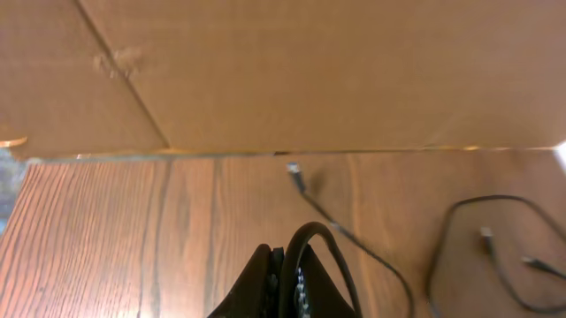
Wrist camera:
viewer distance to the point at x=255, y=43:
260 millimetres.
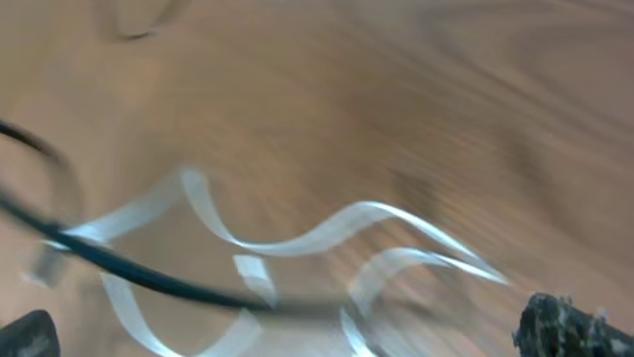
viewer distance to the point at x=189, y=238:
498 millimetres.
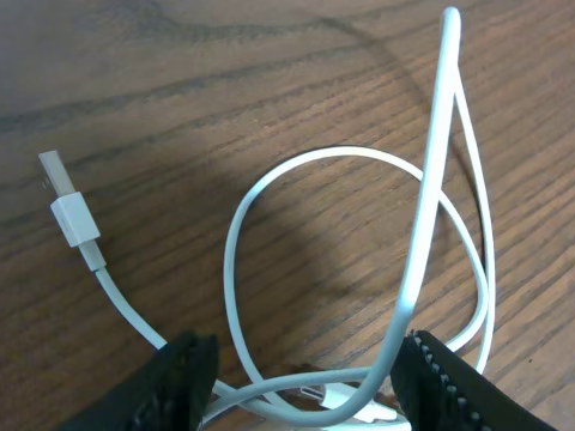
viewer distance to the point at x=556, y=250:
151 millimetres.
